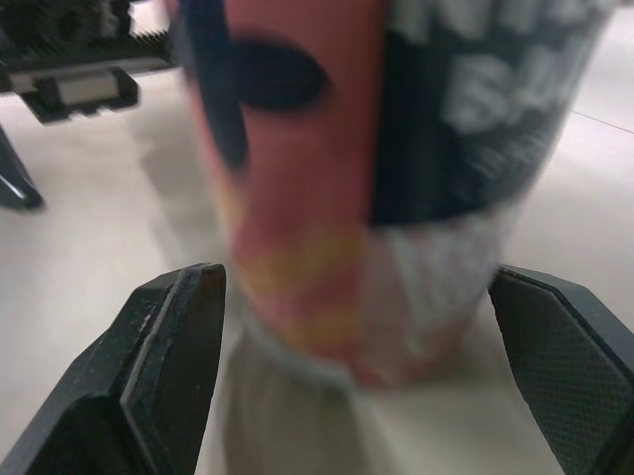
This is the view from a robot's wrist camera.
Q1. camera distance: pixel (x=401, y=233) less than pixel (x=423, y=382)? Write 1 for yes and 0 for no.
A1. 1

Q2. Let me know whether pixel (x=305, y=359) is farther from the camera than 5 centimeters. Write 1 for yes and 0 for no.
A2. 1

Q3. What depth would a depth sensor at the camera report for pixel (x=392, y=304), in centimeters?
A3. 7.1 centimeters

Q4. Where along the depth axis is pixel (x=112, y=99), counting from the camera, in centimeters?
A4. 17.1 centimeters

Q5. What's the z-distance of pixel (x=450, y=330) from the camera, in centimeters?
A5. 8.7 centimeters

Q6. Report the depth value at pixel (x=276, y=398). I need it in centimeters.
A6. 9.4 centimeters

